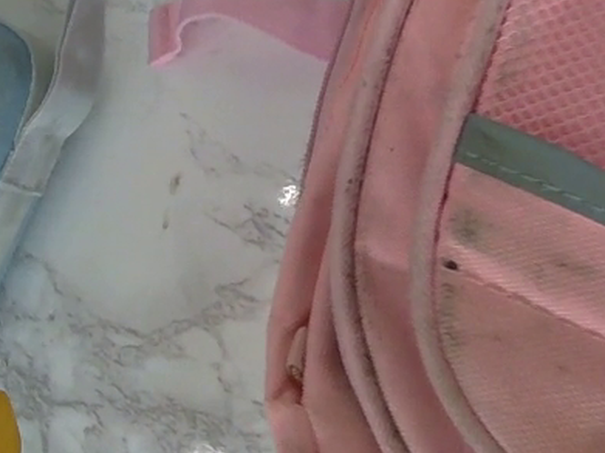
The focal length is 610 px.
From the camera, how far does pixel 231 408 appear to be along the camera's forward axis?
21.1 centimetres

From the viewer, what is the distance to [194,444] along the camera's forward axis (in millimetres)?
215

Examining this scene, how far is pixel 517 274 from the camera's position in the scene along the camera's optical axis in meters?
0.097

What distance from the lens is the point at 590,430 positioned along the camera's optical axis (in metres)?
0.094

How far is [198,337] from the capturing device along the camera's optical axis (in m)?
0.220

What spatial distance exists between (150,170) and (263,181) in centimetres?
5.0

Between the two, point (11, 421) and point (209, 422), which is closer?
point (11, 421)

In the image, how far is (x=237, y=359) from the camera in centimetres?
21.3

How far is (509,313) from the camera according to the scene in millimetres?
98

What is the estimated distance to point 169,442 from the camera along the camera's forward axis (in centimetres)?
21.9

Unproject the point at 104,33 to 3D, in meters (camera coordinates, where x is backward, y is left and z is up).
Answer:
(-0.257, 0.085, 0.083)

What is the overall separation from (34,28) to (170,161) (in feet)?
0.344

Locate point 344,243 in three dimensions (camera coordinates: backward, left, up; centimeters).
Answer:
(-11.9, -0.8, -0.3)

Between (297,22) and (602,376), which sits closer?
(602,376)

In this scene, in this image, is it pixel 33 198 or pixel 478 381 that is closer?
pixel 478 381

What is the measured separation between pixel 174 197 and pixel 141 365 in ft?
0.208

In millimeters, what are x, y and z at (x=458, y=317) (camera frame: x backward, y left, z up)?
(-100, -26, -15)

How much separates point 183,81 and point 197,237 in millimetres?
63

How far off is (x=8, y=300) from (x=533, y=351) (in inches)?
8.89

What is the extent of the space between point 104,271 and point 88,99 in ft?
0.224

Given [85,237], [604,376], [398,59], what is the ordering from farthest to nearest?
[85,237], [398,59], [604,376]

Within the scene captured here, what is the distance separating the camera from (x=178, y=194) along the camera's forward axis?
0.231 metres

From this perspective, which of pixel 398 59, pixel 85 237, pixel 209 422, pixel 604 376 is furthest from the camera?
pixel 85 237
